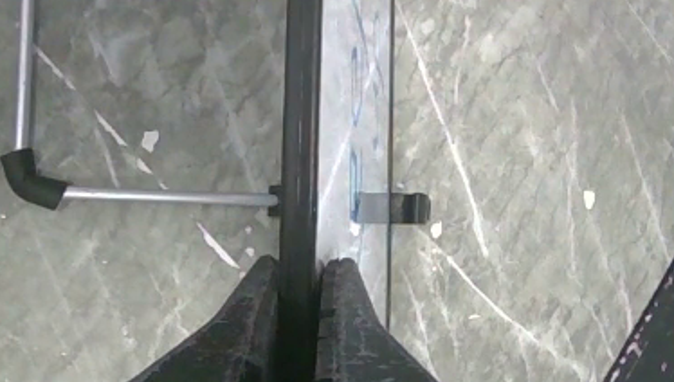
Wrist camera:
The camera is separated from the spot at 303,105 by 11.7cm.
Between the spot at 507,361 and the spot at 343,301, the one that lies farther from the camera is the spot at 507,361.
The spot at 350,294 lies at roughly 12.2cm from the camera.
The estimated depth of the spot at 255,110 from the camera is 32.6cm.
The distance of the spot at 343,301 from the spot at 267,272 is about 1.9cm.
